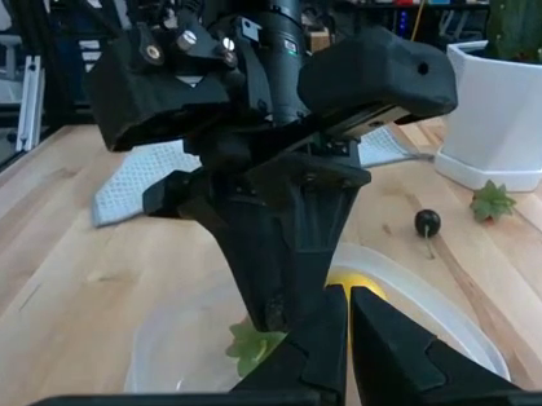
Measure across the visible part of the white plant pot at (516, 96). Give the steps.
Actual span ≈ 12.9 cm
Edges: (507, 185), (520, 63)
Apparent span = √((520 - 507)² + (185 - 63)²) = 123 px
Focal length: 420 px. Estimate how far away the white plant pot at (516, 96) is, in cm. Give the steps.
Distance from the camera = focal length × actual span / apparent span = 420 × 12.9 / 123 = 44.0 cm
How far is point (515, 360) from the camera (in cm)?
27.0
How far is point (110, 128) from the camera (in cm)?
15.6
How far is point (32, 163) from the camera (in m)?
0.54
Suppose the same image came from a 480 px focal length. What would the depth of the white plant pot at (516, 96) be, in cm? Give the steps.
Distance from the camera = focal length × actual span / apparent span = 480 × 12.9 / 123 = 50.3 cm
